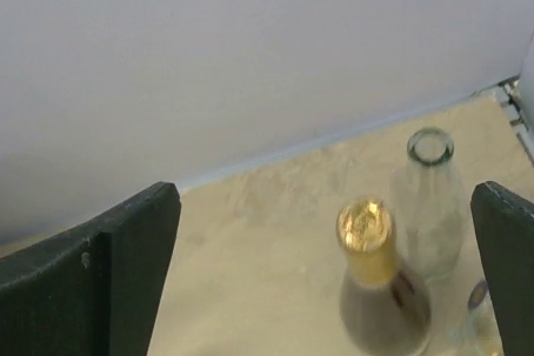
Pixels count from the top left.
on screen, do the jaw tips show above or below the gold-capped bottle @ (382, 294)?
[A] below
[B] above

[B]

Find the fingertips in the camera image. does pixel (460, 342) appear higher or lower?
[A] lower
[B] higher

[A]

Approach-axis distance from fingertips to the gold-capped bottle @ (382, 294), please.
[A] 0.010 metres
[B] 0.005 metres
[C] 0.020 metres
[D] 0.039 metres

[D]

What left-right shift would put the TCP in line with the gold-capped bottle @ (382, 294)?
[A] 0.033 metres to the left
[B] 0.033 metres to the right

[B]

